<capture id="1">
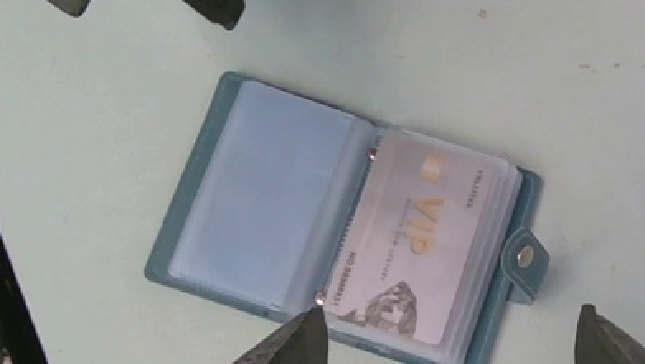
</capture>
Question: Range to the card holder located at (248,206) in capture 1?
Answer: ~32.9 centimetres

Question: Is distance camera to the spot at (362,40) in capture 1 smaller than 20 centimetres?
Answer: nope

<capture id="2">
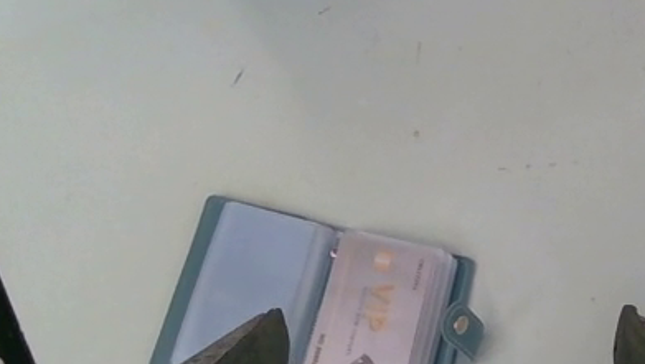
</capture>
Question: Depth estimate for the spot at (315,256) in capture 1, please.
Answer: ~31.5 centimetres

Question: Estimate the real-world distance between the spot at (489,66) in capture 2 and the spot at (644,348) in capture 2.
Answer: ~35.5 centimetres

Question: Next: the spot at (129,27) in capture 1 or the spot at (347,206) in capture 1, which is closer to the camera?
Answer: the spot at (347,206) in capture 1

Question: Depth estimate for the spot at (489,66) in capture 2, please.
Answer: ~45.4 centimetres

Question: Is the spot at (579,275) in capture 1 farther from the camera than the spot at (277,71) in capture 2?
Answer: nope

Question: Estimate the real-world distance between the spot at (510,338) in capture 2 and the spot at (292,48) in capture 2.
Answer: ~22.7 centimetres

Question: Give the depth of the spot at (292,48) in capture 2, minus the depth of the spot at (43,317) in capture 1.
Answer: 13.1 centimetres

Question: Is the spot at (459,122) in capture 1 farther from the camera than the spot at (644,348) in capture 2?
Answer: yep

